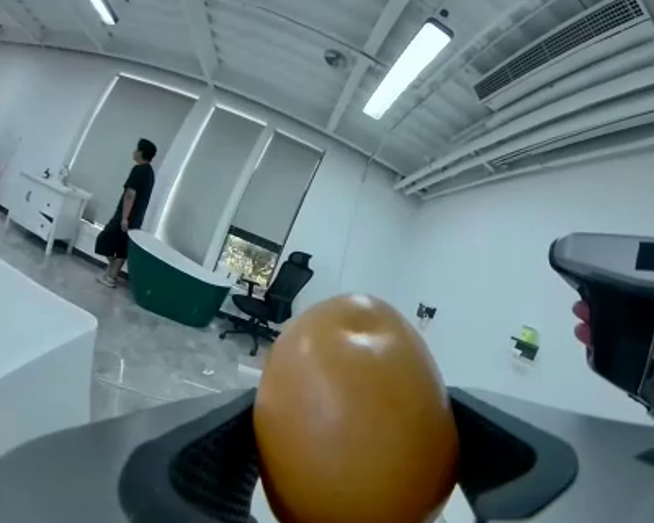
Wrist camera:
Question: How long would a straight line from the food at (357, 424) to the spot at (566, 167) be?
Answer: around 2.30 meters

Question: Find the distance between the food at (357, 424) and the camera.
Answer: around 0.07 meters

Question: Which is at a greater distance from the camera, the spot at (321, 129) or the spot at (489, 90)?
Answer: the spot at (321, 129)

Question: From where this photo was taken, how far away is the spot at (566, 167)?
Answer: around 1.30 meters

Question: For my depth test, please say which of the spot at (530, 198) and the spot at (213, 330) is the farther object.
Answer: the spot at (213, 330)

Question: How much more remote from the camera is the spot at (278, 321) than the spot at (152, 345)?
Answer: around 0.74 meters

